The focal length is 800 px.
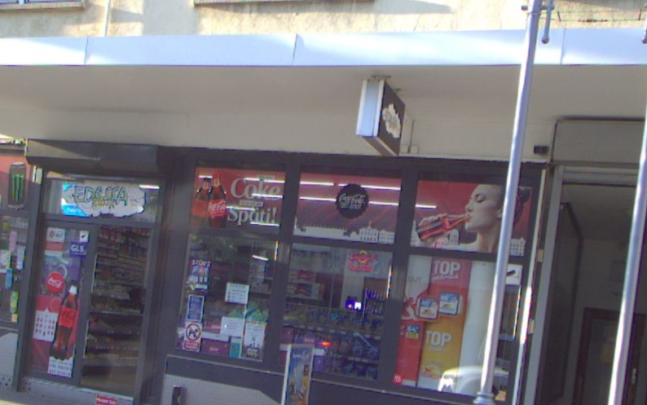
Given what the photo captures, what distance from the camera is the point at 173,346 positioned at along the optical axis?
965cm

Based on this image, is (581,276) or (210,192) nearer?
(210,192)

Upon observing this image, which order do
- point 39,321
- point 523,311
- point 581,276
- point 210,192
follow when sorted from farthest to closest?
point 581,276, point 39,321, point 210,192, point 523,311

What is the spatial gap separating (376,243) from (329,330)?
1.78 metres

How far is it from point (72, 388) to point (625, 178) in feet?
22.7

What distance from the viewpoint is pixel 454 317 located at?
28.1 feet

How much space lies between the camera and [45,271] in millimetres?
10575

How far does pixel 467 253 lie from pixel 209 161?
10.8 feet

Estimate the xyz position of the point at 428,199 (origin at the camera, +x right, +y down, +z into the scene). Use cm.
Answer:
(111, -2, 884)

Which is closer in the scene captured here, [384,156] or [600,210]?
[384,156]

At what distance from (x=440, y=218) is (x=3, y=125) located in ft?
20.4

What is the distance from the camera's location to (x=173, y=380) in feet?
31.3

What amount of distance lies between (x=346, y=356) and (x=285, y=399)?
1.99m

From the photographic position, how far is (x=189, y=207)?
32.4ft

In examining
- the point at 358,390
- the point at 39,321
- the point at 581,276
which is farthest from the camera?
the point at 581,276

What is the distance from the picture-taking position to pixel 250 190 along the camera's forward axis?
9.59 m

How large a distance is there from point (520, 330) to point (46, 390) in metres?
6.05

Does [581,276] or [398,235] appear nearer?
[398,235]

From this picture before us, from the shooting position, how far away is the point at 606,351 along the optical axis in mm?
13451

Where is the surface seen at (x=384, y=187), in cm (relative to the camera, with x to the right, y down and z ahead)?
(65, -14, 901)

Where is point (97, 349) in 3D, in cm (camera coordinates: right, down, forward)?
(-346, 214, 1195)

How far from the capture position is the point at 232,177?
9.70 metres

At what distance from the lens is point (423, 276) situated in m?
8.80
